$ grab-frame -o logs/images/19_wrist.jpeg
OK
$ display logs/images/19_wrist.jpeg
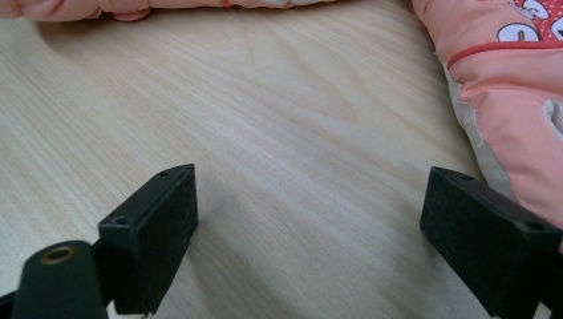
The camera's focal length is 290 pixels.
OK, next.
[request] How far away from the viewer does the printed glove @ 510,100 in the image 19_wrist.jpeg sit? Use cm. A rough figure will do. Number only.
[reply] 10
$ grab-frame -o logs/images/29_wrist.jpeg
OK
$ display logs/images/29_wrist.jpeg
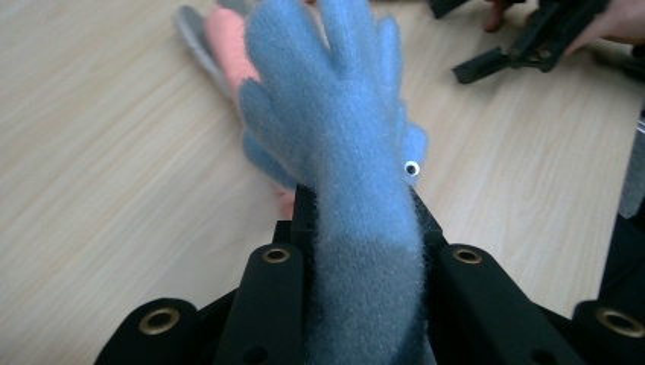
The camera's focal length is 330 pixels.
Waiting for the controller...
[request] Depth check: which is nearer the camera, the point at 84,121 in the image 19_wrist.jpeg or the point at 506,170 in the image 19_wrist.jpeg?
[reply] point at 506,170 in the image 19_wrist.jpeg
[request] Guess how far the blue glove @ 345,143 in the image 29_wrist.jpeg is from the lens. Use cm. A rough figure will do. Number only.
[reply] 8
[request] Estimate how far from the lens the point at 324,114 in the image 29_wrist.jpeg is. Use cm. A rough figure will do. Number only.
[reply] 8
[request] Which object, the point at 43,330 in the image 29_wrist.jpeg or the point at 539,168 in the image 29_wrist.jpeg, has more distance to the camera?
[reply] point at 539,168 in the image 29_wrist.jpeg
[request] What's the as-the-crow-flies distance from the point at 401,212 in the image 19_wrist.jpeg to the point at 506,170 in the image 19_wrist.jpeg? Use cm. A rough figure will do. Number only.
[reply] 4
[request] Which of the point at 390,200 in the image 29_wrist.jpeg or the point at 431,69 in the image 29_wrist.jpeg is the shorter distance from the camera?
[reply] point at 390,200 in the image 29_wrist.jpeg
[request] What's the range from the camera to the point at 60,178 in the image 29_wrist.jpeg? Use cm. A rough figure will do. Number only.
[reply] 23
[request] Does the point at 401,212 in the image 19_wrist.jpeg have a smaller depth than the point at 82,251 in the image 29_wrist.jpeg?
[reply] Yes
